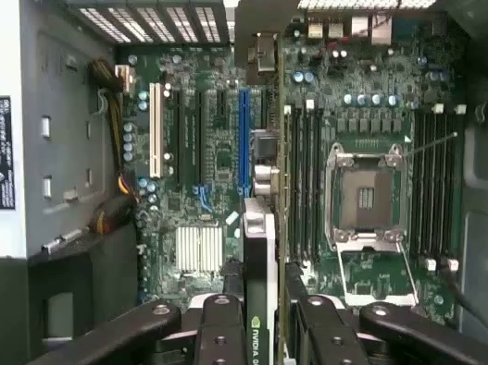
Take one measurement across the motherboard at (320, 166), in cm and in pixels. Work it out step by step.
Actual size: about 32.0 cm
Edge pixels: (125, 161), (461, 170)
Size in the image = sqrt((461 - 125)^2 + (170 - 161)^2) = 336 px
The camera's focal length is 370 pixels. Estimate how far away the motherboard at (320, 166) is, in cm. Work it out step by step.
Depth = focal length * actual size / size in the image = 370 * 32.0 / 336 = 35.2 cm
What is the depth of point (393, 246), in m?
0.340
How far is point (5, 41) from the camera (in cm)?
20.2
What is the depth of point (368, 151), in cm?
34.5
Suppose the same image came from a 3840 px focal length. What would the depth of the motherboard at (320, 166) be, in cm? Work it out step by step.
Depth = focal length * actual size / size in the image = 3840 * 32.0 / 336 = 365.7 cm
